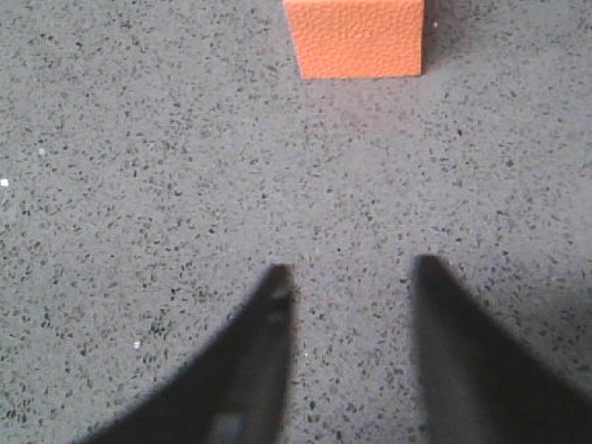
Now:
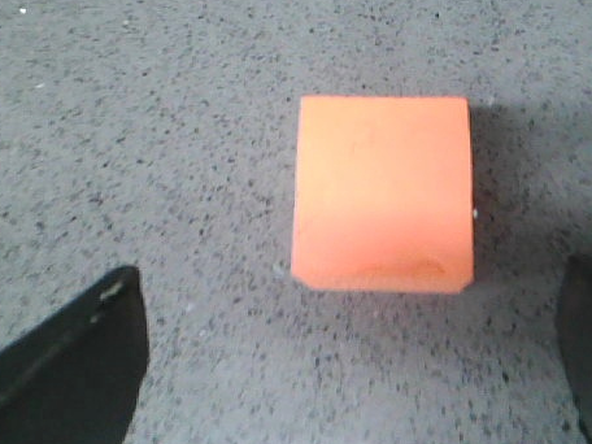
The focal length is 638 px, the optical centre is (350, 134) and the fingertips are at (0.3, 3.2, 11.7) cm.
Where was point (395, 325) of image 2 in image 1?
[369, 101]
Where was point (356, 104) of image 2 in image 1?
out of view
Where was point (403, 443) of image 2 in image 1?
[375, 179]
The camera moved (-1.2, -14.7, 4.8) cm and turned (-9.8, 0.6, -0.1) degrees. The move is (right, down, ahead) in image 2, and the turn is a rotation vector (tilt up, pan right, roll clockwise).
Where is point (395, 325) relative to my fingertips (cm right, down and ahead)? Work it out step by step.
Same point in image 1: (369, 101)
Lens distortion: small
Without the rotation = (369, 101) rotated by (9.8, -0.6, 0.1) degrees = (363, -10)
Disparity in y = -10 − 325 = -335 px
Pixels from centre = -10 − 134 = -144 px
Depth = (focal length × move down − pixels from centre × move ahead) / disparity = (638 × (-14.7) − (-144) × 4.8) / (-335) = (-9378.6 − (-691.2)) / (-335) = -8687.4 / (-335) = 25.9 cm
Right of the camera = (x − centre x) × depth / focal length = (395 − 350) × 25.9 / 638 = 1.8 cm
Down from the camera = (y − centre y) × depth / focal length = (325 − 134) × 25.9 / 638 = 7.8 cm
From the fingertips = (right, down, depth) − fingertips = (1.8, 7.8, 25.9) − (0.3, 3.2, 11.7) = (1.5, 4.6, 14.2) cm
Between the fingers? no
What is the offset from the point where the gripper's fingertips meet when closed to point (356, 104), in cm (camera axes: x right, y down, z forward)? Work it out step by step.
Same point in image 1: out of view, so can't triangulate
Estimated depth ≈ 22.8 cm
Right of the camera = (x − centre x) × depth / focal length = (356 − 350) × 22.8 / 638 = 0.2 cm
Down from the camera = (y − centre y) × depth / focal length = (104 − 134) × 22.8 / 638 = -1.1 cm
From the fingertips = (right, down, depth) − fingertips = (0.2, -1.1, 22.8) − (0.3, 3.2, 11.7) = (-0.1, -4.3, 11.1) cm
Between the fingers? no
